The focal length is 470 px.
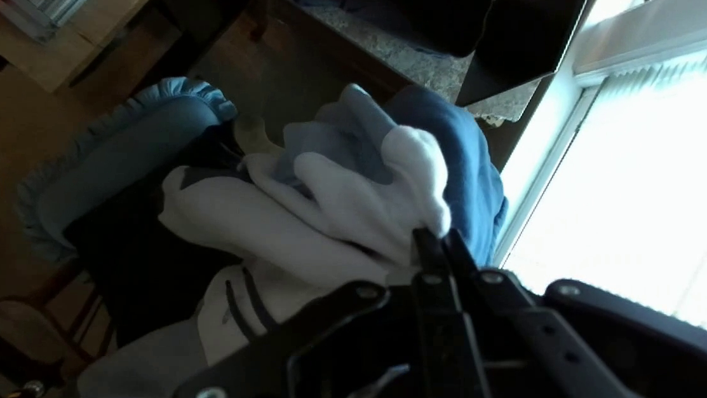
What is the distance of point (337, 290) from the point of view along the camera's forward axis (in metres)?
0.12

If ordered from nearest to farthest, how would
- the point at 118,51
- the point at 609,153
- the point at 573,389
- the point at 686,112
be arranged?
the point at 573,389, the point at 686,112, the point at 609,153, the point at 118,51

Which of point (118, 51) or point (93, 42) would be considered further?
point (118, 51)

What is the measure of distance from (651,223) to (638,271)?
3.37 inches

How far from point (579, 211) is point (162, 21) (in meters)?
1.23

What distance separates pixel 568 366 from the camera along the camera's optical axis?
8.6 cm

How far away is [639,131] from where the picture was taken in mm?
872

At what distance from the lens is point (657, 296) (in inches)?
26.51

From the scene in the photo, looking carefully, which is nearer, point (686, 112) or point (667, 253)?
point (667, 253)

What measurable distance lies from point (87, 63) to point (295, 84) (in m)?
0.79

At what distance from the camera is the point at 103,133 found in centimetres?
97.0

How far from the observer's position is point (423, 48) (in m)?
0.92

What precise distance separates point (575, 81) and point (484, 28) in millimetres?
353

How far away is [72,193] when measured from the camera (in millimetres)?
954

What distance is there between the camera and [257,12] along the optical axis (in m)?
1.42

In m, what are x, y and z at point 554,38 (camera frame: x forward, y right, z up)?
(0.602, 0.260, 0.207)

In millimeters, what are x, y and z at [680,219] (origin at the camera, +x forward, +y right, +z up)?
(705, 495, -31)

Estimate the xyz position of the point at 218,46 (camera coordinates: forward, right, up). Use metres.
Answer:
(1.391, -0.403, 0.454)

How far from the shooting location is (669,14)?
912 mm

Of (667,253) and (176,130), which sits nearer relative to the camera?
(667,253)

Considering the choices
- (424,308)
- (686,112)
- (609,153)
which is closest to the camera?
(424,308)

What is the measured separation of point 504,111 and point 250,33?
81.3 cm

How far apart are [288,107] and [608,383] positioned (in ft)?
4.76
